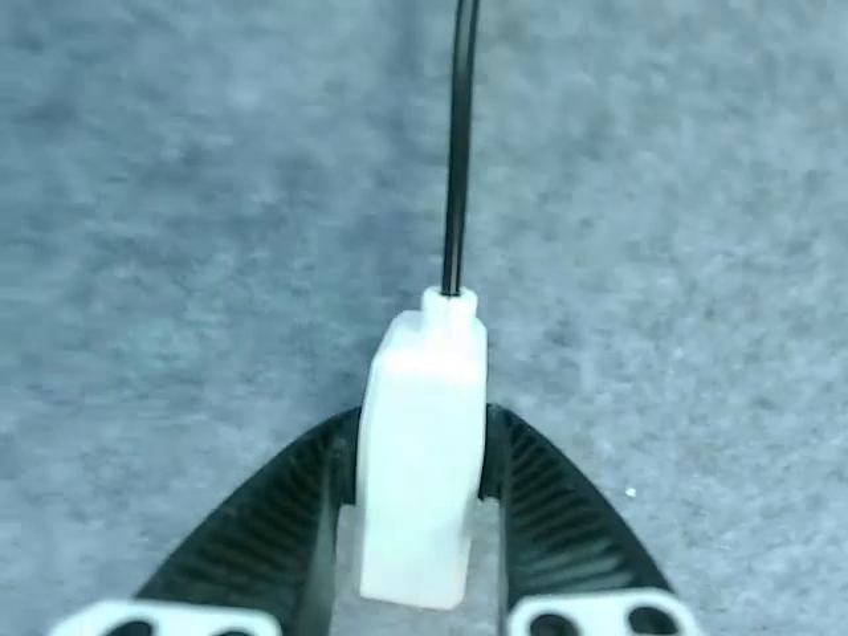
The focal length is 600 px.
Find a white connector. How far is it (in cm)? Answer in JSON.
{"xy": [422, 423], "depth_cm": 10.6}
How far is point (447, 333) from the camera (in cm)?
10.5
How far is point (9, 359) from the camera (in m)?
0.126
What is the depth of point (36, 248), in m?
0.119
